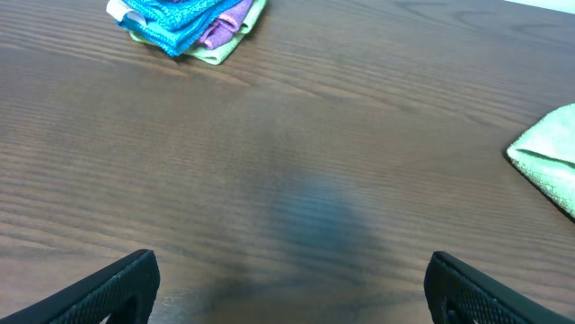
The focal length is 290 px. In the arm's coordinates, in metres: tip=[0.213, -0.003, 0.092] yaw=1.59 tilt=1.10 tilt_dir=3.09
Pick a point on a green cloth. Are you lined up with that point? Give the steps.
Green cloth: at (542, 152)
Going straight down, the gripper lands at: (261, 317)
Gap right in the image ≈ 0.252 m
Gap up in the image ≈ 0.142 m
Image right, in the arm's axes = (cos(yaw), sin(yaw)) = (cos(1.59), sin(1.59)) = (-0.019, 1.000)
Image up, in the arm's axes = (-sin(yaw), cos(yaw)) = (-1.000, -0.019)
Move = gap right × image right + gap up × image up = 0.252 × (-0.019, 1.000) + 0.142 × (-1.000, -0.019) = (-0.147, 0.249) m
Target = tip + move = (0.213, -0.003) + (-0.147, 0.249) = (0.066, 0.246) m
Length of the move = √((-0.147)² + 0.249²) = 0.289 m
Lined up (within 0.02 m)? 0.289 ≥ 0.02, so no
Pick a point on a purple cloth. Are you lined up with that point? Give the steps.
Purple cloth: at (218, 34)
Going straight down, the gripper lands at: (261, 317)
Gap right in the image ≈ -0.064 m
Gap up in the image ≈ 0.250 m
Image right, in the arm's axes = (cos(yaw), sin(yaw)) = (cos(1.59), sin(1.59)) = (-0.019, 1.000)
Image up, in the arm's axes = (-sin(yaw), cos(yaw)) = (-1.000, -0.019)
Move = gap right × image right + gap up × image up = -0.064 × (-0.019, 1.000) + 0.250 × (-1.000, -0.019) = (-0.249, -0.069) m
Target = tip + move = (0.213, -0.003) + (-0.249, -0.069) = (-0.036, -0.072) m
Length of the move = √((-0.249)² + (-0.069)²) = 0.258 m
Lined up (within 0.02 m)? 0.258 ≥ 0.02, so no
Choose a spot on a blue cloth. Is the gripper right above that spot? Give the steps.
Blue cloth: at (174, 40)
Going straight down, the gripper lands at: (261, 317)
Gap right in the image ≈ -0.096 m
Gap up in the image ≈ 0.212 m
Image right, in the arm's axes = (cos(yaw), sin(yaw)) = (cos(1.59), sin(1.59)) = (-0.019, 1.000)
Image up, in the arm's axes = (-sin(yaw), cos(yaw)) = (-1.000, -0.019)
Move = gap right × image right + gap up × image up = -0.096 × (-0.019, 1.000) + 0.212 × (-1.000, -0.019) = (-0.210, -0.100) m
Target = tip + move = (0.213, -0.003) + (-0.210, -0.100) = (0.003, -0.103) m
Length of the move = √((-0.210)² + (-0.100)²) = 0.233 m
Lined up (within 0.02 m)? 0.233 ≥ 0.02, so no
